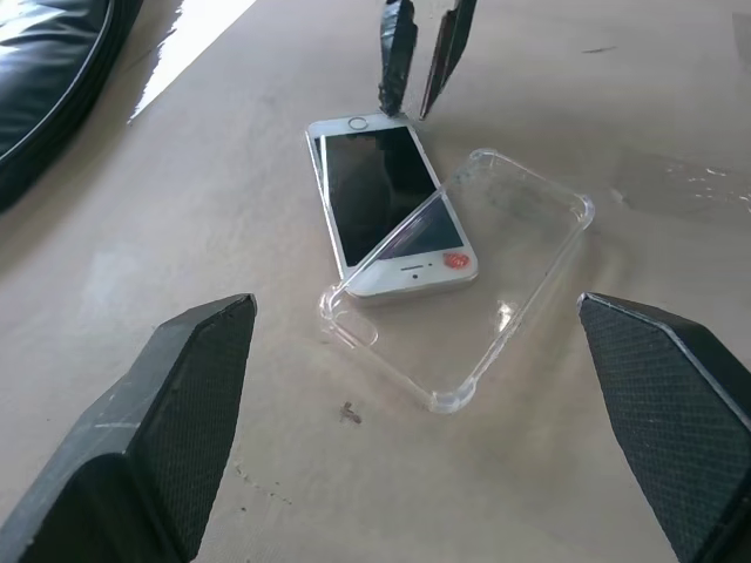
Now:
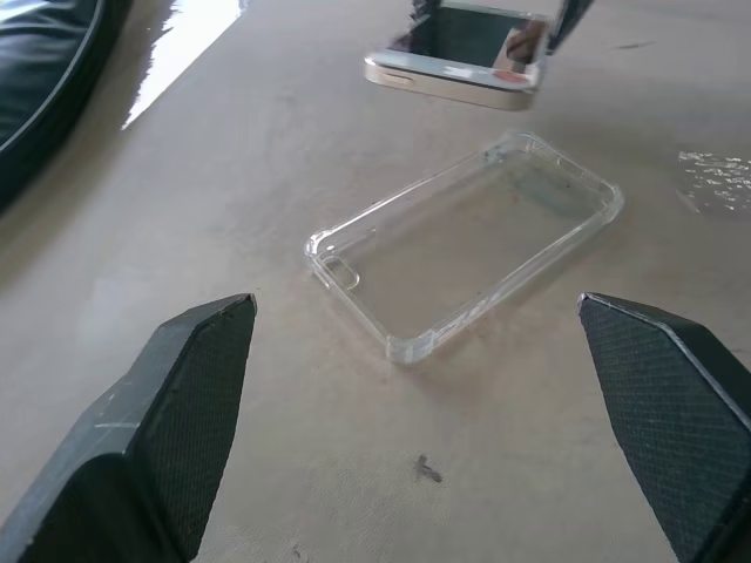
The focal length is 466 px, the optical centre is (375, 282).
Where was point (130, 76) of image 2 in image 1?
[137, 74]
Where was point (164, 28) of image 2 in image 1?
[170, 30]
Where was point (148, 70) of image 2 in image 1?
[154, 69]
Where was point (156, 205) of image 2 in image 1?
[151, 192]
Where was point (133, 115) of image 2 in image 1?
[138, 110]
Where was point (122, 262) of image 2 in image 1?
[119, 239]
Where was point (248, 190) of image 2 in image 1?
[229, 180]
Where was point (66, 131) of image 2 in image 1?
[76, 126]
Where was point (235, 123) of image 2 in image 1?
[224, 120]
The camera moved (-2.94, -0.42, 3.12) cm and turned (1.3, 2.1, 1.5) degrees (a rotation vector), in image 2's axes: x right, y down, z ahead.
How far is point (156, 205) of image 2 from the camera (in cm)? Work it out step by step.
Match in image 1: (151, 192)
Lens distortion: small
With the camera's turn undone = (151, 192) rotated by (-1.3, -2.1, -1.5) degrees = (128, 208)
Disparity in x = 128 − 156 = -28 px
Pixels from centre = 128 − 375 = -247 px
Depth = (focal length × move right − pixels from centre × move ahead) / disparity = (466 × (-2.94) − (-247) × 3.12) / (-28) = (-1370.04 − (-770.64)) / (-28) = -599.4 / (-28) = 21.4 cm
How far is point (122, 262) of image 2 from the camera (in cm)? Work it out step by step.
Match in image 1: (119, 239)
Lens distortion: small
With the camera's turn undone = (119, 239) rotated by (-1.3, -2.1, -1.5) degrees = (96, 256)
Disparity in x = 96 − 122 = -26 px
Pixels from centre = 96 − 375 = -279 px
Depth = (focal length × move right − pixels from centre × move ahead) / disparity = (466 × (-2.94) − (-279) × 3.12) / (-26) = (-1370.04 − (-870.48)) / (-26) = -499.56 / (-26) = 19.2 cm
